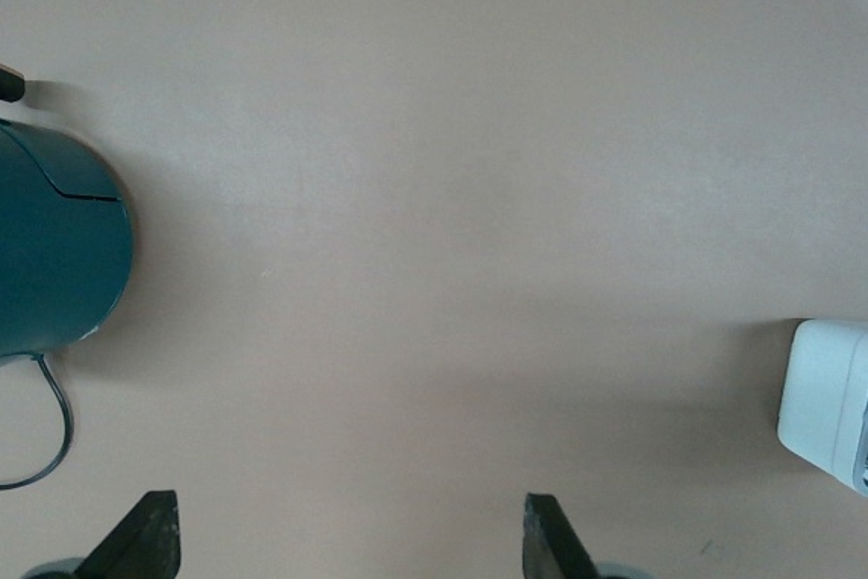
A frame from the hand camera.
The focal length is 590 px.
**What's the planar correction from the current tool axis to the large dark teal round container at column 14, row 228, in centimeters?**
26.2 cm left, 9.8 cm up

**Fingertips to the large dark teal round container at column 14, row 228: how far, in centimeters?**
about 38.8 cm

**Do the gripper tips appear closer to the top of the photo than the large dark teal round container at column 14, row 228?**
no

